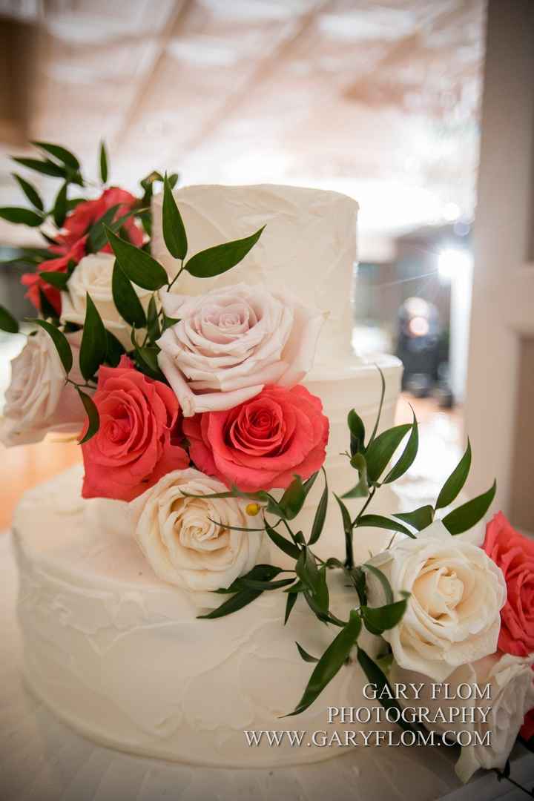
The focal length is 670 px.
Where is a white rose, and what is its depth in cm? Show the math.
Location: (234, 344)
Opposite edges: (159, 362), (321, 325)
Span in the image = √((321 - 159)² + (362 - 325)²) = 166 px
Physical span ≈ 9.9 cm
Depth = focal length × physical span / span in the image = 670 × 9.9 / 166 = 40.0 cm
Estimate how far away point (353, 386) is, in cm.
50.7
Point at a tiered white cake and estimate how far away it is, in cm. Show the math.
Location: (150, 622)
Opposite edges: (133, 750), (314, 190)
Span in the image = √((314 - 133)² + (750 - 190)²) = 589 px
Physical span ≈ 41.5 cm
Depth = focal length × physical span / span in the image = 670 × 41.5 / 589 = 47.2 cm
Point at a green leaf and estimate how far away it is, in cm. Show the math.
Location: (330, 662)
Opposite edges: (290, 716), (359, 616)
Span in the image = √((359 - 290)² + (716 - 616)²) = 121 px
Physical span ≈ 6.5 cm
Depth = focal length × physical span / span in the image = 670 × 6.5 / 121 = 36.0 cm
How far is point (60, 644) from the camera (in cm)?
48.0
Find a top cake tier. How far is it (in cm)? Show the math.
Location: (280, 250)
Opposite edges: (159, 196), (352, 279)
Span in the image = √((352 - 159)² + (279 - 196)²) = 210 px
Physical span ≈ 16.0 cm
Depth = focal length × physical span / span in the image = 670 × 16.0 / 210 = 51.0 cm
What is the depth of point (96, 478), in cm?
42.1
